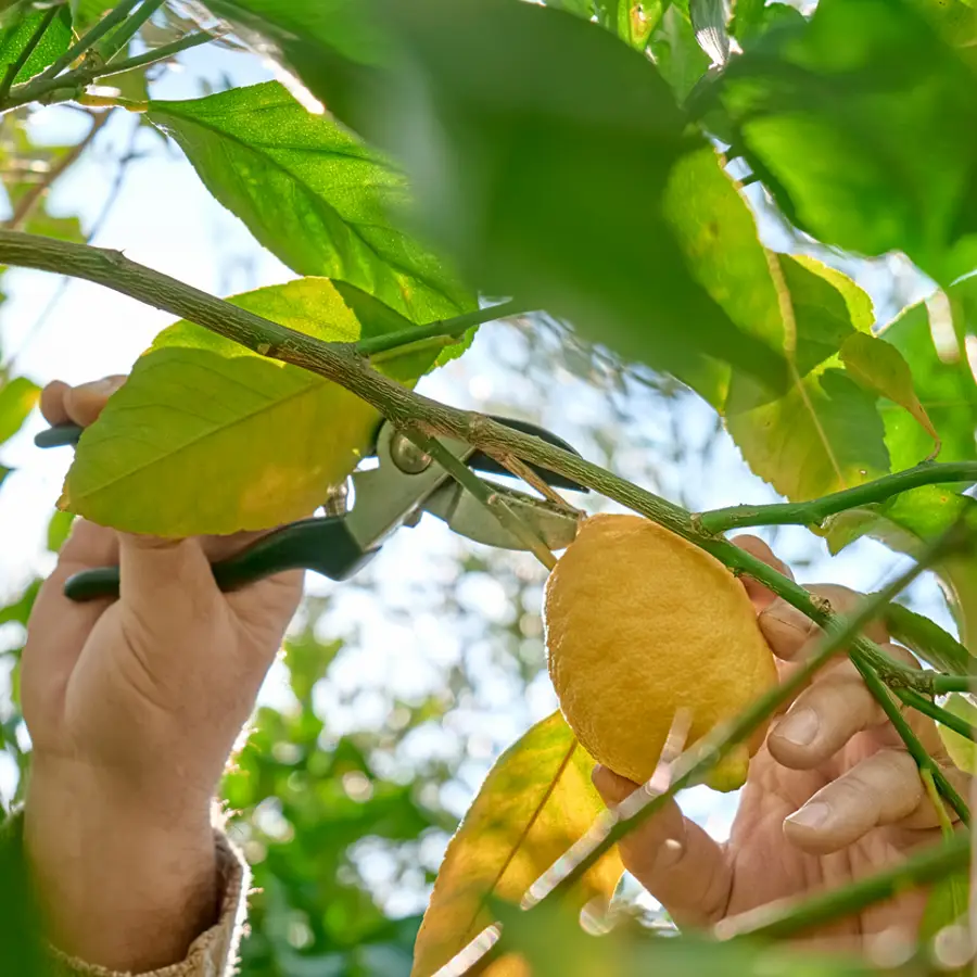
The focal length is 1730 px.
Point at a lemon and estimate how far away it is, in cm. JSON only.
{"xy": [650, 644], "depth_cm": 45.0}
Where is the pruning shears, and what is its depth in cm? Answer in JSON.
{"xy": [373, 514], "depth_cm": 61.6}
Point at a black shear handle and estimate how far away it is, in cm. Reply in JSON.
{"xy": [259, 559], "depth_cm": 68.7}
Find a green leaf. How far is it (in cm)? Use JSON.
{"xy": [227, 428], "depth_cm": 51.9}
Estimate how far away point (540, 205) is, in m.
0.274
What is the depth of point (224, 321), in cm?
43.7
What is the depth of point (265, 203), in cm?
51.4
